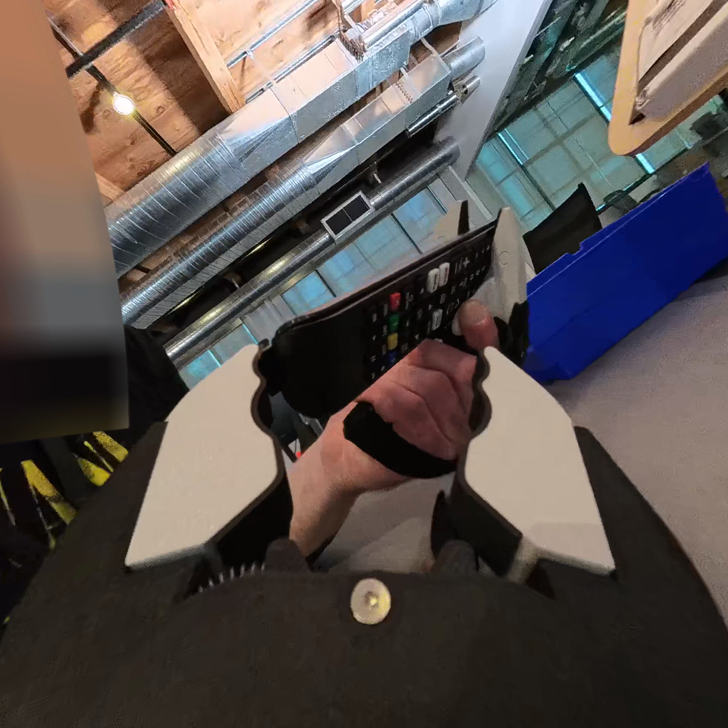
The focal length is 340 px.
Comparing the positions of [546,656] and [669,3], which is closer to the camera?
[546,656]

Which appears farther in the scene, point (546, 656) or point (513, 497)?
point (513, 497)

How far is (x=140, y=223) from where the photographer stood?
2600mm

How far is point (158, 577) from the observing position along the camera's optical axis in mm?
56

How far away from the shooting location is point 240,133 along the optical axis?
255.8 cm

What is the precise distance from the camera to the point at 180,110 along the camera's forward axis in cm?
271.9

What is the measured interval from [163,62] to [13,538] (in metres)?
3.254

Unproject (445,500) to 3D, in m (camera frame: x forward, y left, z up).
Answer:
(0.304, -0.076, -0.127)

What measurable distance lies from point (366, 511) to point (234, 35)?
3426mm

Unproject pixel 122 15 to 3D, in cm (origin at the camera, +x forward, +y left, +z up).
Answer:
(202.8, 139.9, 202.6)

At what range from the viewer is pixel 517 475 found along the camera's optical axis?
73 millimetres

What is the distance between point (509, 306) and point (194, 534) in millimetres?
194

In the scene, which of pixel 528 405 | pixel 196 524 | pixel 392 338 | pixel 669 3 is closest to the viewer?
pixel 196 524

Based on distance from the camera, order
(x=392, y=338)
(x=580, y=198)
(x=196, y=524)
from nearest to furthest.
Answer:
(x=196, y=524) → (x=392, y=338) → (x=580, y=198)

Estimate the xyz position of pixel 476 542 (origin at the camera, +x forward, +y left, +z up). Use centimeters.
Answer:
(7.0, -2.4, -3.8)

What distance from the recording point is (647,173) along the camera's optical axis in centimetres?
469.1

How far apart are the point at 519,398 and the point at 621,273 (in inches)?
14.66

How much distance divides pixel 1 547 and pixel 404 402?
0.877ft

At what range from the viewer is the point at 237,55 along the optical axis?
8.546 feet

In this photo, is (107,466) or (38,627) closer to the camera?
(38,627)

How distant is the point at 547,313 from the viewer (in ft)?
1.170

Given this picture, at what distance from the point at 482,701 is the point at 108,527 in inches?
2.62

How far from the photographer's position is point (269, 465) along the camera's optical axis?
75 millimetres
